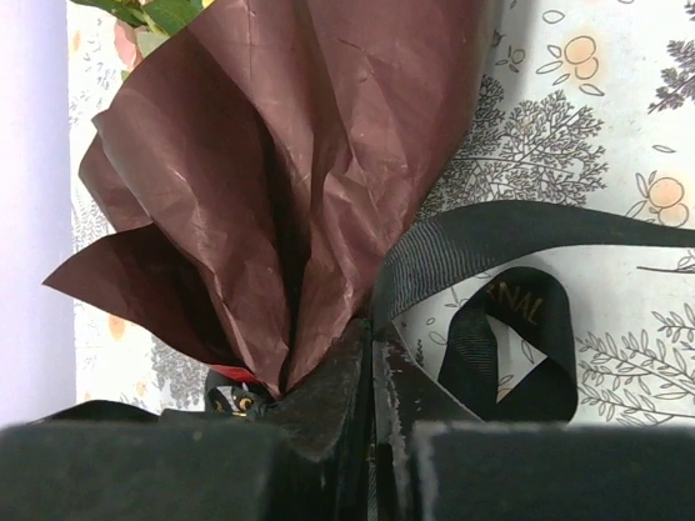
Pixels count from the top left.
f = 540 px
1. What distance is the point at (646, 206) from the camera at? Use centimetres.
17.1 cm
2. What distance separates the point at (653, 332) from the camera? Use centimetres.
16.9 cm
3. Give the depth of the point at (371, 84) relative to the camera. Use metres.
0.168 m
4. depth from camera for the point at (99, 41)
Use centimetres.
53.2 cm
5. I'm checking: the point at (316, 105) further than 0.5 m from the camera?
No
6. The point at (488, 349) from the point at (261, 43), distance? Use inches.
5.6 in
